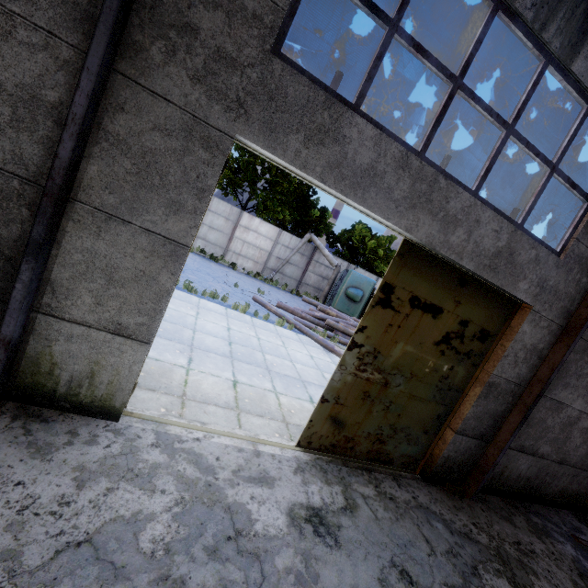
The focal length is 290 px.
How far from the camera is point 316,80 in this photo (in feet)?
11.1

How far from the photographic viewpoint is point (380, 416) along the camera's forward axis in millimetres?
5297

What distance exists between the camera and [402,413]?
5414 millimetres

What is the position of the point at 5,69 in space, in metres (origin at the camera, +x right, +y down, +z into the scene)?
(-2.63, -2.04, 2.68)

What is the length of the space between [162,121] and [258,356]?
619cm

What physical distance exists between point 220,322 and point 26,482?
6616 mm

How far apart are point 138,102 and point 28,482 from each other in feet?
12.6

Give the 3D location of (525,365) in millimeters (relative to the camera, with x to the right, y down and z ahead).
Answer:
(4372, 1347, 5562)

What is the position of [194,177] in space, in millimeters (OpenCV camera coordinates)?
(-1119, -1305, 3301)

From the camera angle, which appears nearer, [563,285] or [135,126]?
[135,126]

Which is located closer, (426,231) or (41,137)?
(41,137)

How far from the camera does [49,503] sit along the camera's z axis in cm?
270

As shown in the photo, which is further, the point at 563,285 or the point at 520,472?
the point at 520,472

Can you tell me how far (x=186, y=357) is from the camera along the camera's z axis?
6.35 meters

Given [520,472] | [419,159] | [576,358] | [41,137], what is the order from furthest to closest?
[520,472]
[576,358]
[419,159]
[41,137]

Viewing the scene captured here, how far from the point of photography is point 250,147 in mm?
3498

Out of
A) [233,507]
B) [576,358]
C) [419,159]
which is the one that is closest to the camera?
[233,507]

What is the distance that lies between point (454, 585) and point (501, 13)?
7.38m

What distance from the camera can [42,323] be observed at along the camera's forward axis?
3324 mm

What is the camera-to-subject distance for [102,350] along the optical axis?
357 cm

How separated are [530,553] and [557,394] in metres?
2.93

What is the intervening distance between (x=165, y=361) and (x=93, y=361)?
7.76ft

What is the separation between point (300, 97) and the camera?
335cm
